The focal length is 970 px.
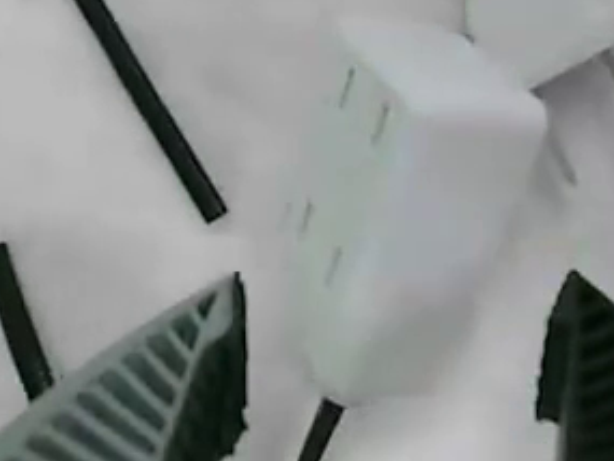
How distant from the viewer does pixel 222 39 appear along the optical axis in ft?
0.525

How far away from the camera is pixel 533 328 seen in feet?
0.534

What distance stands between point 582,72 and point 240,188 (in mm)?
59

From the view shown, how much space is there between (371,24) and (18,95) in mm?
65

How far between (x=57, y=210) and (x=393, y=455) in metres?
0.073

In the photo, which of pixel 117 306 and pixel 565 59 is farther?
pixel 117 306

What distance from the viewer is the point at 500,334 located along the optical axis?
0.164 m

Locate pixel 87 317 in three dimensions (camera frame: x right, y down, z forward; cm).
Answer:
(-4.0, 1.6, 17.8)

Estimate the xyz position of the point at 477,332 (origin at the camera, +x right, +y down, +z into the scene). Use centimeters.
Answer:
(2.8, 1.7, 16.5)

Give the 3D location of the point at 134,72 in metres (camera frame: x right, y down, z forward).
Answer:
(-0.029, -0.027, 0.162)

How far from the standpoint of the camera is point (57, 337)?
0.592ft

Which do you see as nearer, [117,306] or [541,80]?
[541,80]

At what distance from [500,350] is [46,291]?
3.19 inches

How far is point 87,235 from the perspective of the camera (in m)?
0.174

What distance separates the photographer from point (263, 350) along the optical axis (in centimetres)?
17.3

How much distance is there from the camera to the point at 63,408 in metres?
0.098

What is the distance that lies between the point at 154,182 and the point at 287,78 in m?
0.030

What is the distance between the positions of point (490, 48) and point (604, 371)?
0.058 m

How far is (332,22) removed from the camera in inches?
6.13

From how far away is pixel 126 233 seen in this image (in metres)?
0.173
